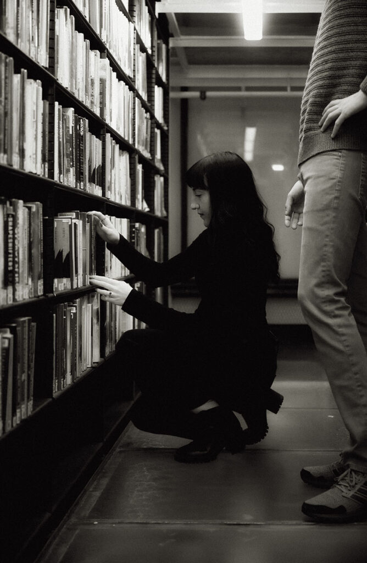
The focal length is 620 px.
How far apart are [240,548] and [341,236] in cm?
82

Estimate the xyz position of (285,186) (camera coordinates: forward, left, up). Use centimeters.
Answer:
(600, -100, 92)

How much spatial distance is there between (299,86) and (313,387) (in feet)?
11.6

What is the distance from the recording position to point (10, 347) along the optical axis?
1312mm

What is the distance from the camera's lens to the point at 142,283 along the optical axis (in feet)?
10.3

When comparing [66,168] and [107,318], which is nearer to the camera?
[66,168]

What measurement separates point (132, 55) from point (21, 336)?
188cm

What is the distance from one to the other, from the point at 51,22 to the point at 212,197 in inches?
29.7

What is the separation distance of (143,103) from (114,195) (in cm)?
97

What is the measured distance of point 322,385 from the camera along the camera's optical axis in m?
3.42

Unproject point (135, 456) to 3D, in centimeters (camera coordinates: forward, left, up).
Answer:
(218, 17, -62)

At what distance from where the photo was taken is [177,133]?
607cm

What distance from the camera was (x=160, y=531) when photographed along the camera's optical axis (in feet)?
5.04

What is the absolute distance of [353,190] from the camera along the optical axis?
5.32ft

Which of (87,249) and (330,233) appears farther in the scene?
(87,249)

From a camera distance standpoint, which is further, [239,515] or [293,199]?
[293,199]

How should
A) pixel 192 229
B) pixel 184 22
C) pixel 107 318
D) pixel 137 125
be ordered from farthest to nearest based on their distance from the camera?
pixel 192 229 → pixel 184 22 → pixel 137 125 → pixel 107 318

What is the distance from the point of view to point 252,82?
5.82m

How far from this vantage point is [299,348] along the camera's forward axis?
4.79 m

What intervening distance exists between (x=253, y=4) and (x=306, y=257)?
2.29 m

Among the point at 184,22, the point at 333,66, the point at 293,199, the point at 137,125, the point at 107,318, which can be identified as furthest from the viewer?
the point at 184,22

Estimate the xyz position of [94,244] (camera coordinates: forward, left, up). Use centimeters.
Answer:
(210, 30, 12)

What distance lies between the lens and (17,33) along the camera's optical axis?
4.44 ft
